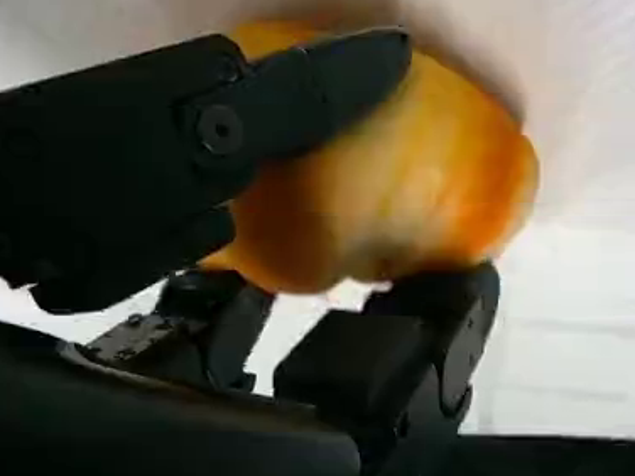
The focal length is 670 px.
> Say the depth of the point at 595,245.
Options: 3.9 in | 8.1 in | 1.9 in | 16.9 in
8.1 in
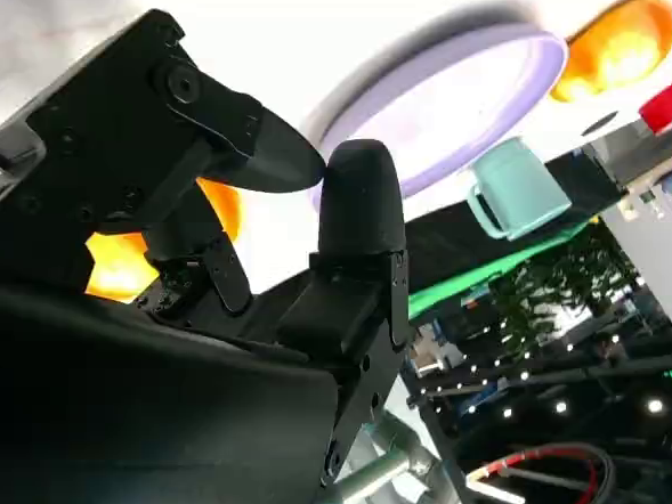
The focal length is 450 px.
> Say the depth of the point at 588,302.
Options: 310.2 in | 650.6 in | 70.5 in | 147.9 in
147.9 in
